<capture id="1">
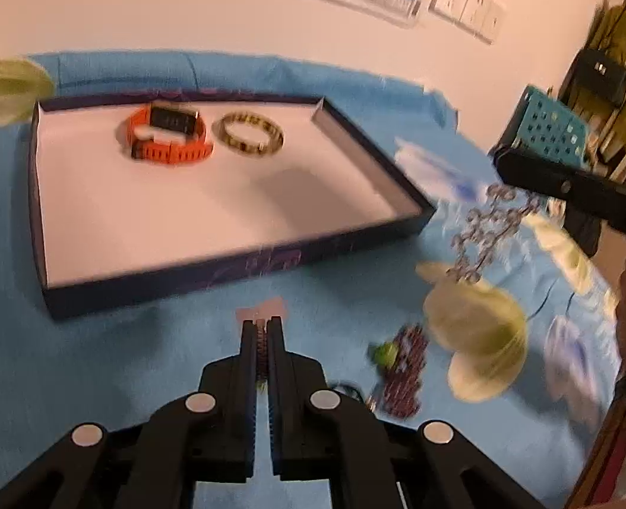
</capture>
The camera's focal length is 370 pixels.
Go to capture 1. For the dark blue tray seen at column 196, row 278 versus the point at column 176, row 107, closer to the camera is the dark blue tray seen at column 196, row 278.
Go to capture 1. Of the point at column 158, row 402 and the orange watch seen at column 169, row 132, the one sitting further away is the orange watch seen at column 169, row 132.
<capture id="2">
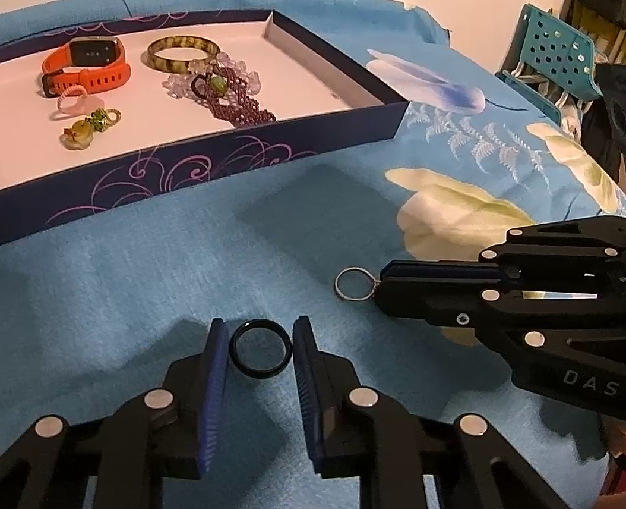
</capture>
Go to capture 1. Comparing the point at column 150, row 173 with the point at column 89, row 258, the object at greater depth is the point at column 150, row 173.
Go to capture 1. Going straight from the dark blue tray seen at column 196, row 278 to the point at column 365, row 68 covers 0.454 metres.
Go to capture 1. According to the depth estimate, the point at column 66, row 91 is 0.264 metres from the camera.
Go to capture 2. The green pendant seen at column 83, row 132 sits 0.164 metres from the camera.
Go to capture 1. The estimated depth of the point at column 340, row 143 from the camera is 0.376 metres.
